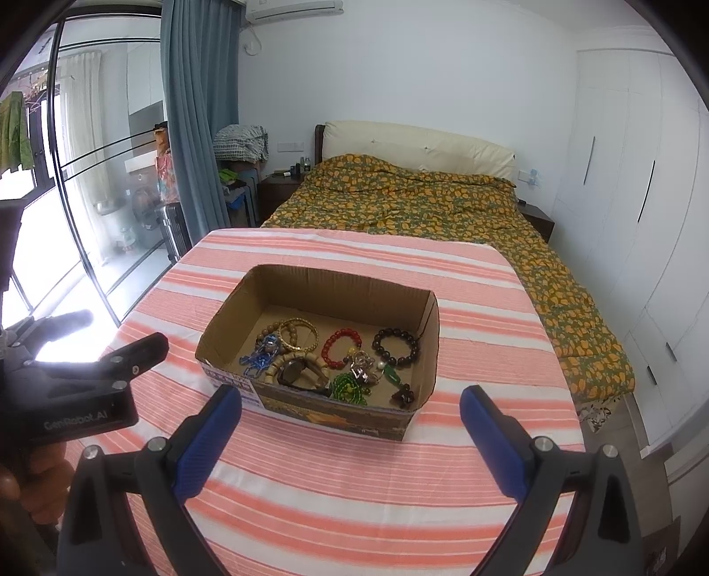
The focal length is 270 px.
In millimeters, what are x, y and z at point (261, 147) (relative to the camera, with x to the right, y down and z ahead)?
(-803, -1444, 2074)

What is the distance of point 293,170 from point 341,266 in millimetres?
2113

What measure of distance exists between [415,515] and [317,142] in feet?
8.162

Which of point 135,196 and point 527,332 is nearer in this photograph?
point 527,332

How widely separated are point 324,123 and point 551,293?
2.164 m

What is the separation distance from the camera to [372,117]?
74.76 inches

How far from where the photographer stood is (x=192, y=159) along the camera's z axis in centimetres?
137.0

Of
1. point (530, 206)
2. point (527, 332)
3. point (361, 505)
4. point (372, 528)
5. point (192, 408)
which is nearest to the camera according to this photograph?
point (372, 528)

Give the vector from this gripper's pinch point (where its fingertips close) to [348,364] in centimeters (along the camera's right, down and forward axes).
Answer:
(-0.4, 5.0, 26.6)

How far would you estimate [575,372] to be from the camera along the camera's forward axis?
2.252 ft

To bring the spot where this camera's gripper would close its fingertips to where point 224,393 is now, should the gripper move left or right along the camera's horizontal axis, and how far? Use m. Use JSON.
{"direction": "left", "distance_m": 0.056}

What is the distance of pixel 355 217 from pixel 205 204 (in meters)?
1.060

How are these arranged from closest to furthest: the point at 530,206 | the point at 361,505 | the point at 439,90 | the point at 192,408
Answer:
the point at 361,505 < the point at 192,408 < the point at 439,90 < the point at 530,206

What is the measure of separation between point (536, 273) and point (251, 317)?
1.324m

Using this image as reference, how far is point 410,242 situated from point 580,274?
6.761 ft

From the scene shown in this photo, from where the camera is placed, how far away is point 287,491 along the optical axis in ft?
0.834

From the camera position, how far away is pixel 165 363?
375mm

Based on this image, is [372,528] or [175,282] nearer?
[372,528]

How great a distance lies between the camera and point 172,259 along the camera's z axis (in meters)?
1.783

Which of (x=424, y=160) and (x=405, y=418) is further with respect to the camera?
(x=424, y=160)

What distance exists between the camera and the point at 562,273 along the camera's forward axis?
44.59 inches

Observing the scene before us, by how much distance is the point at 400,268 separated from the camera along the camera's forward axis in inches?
23.63

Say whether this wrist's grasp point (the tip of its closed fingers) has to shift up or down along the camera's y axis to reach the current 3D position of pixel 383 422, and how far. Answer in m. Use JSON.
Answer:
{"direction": "down", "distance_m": 0.090}

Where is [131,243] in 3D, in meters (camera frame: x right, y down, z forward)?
(-2.323, -0.672, 2.140)

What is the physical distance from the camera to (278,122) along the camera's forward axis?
2017 millimetres

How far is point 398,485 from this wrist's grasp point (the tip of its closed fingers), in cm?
22.5

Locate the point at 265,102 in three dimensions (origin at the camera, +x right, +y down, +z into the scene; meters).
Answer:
(-0.772, -1.868, 1.883)
